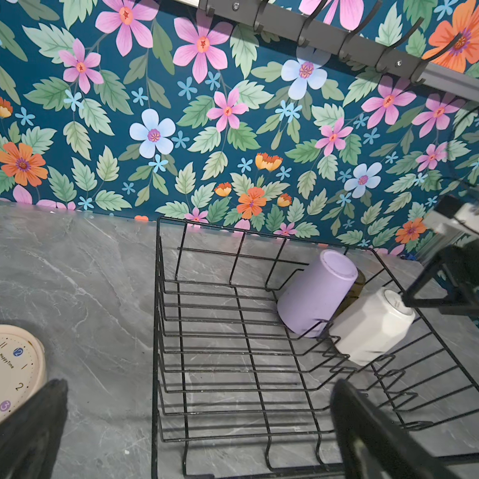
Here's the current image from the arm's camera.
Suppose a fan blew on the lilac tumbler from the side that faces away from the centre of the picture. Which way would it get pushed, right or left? left
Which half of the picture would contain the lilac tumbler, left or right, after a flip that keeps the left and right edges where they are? right
